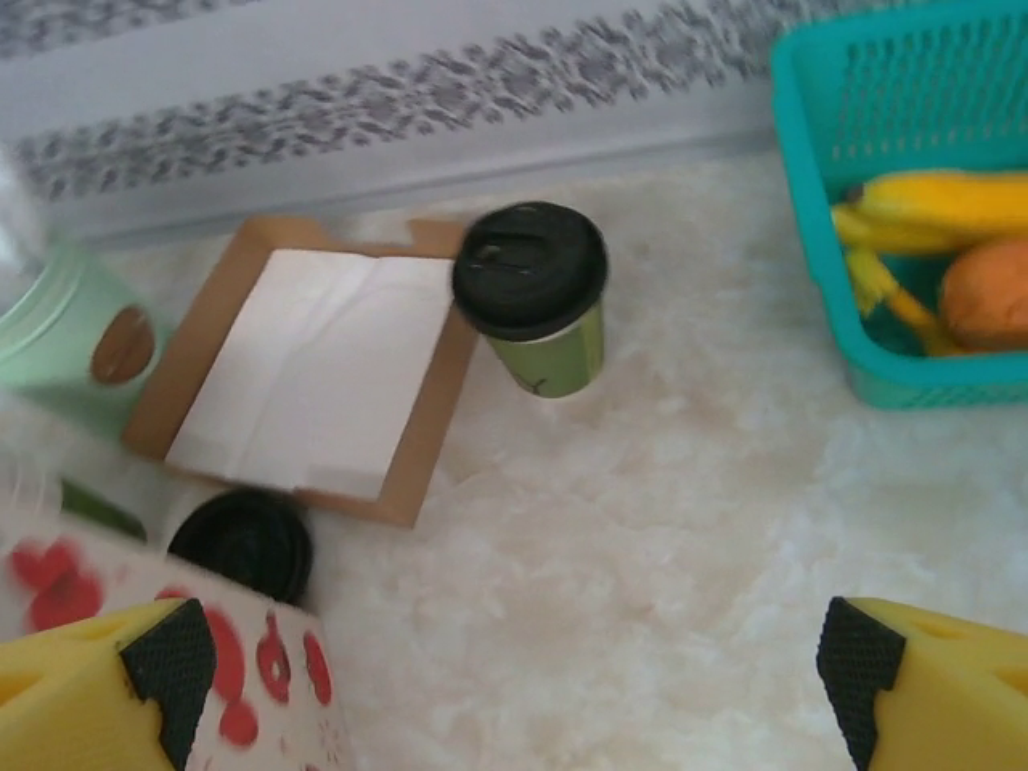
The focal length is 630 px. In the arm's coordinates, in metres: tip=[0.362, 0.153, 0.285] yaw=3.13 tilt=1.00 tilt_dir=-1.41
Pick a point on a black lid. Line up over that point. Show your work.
Black lid: pixel (530, 269)
Going straight down, the gripper lands at: (654, 720)
Offset right in the image: about -0.031 m
Offset up in the image: about 0.207 m
Image right, in the arm's axes = (cos(yaw), sin(yaw)) = (cos(3.13), sin(3.13)) = (-1.000, 0.012)
Image up, in the arm's axes = (-sin(yaw), cos(yaw)) = (-0.012, -1.000)
Move = offset right * image right + offset up * image up = -0.031 * (-1.000, 0.012) + 0.207 * (-0.012, -1.000) = (0.029, -0.207) m
Target = tip + move = (0.362, 0.153) + (0.029, -0.207) = (0.391, -0.054) m
Distance to move = sqrt(0.029^2 + (-0.207)^2) = 0.209 m
Lined up to begin with (within 0.02 m)? 0.209 >= 0.02, so no
